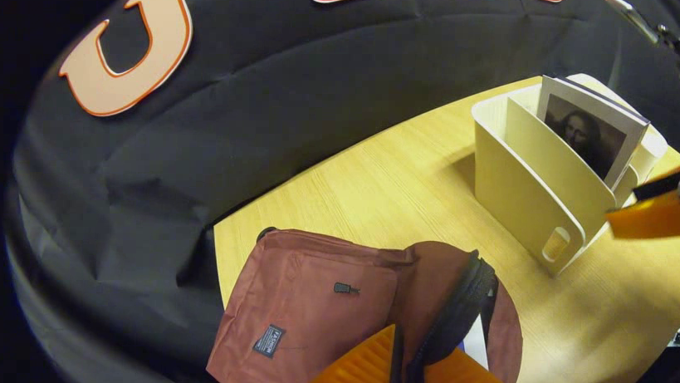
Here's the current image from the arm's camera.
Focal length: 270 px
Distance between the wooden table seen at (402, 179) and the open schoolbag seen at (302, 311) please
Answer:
About 13.7 inches
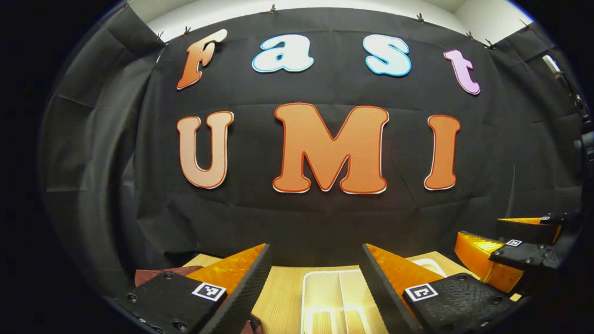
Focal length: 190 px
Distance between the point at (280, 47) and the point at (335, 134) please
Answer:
About 17.6 inches
